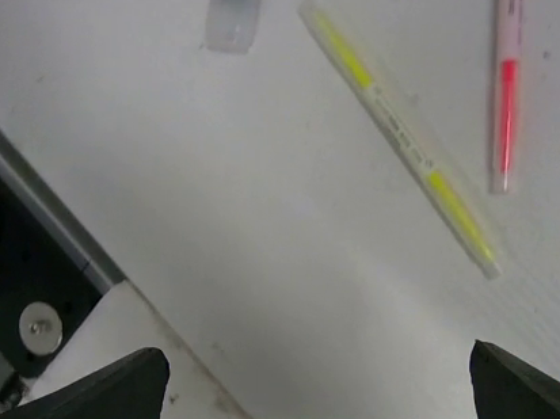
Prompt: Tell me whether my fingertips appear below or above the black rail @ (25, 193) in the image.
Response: below

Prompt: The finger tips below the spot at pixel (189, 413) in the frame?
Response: no

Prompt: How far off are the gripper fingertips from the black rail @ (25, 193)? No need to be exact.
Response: 24 centimeters

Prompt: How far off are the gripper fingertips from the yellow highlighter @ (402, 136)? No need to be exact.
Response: 13 centimeters

